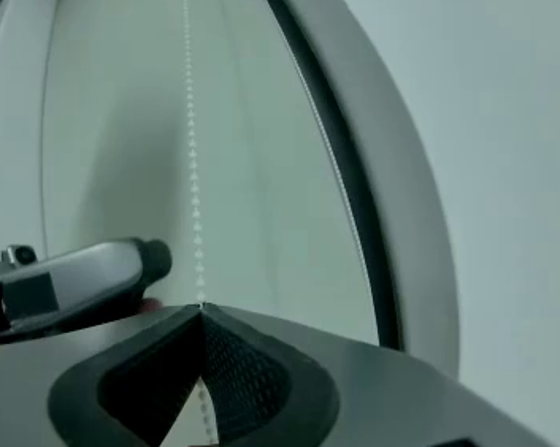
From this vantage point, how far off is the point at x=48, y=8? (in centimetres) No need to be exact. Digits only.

48

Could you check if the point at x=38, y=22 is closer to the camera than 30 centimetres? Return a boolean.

False

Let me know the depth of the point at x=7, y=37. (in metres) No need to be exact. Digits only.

0.33

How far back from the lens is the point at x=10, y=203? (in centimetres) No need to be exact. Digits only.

40

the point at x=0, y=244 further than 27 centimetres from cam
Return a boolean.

True

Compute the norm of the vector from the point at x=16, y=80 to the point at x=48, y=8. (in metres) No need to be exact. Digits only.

0.52

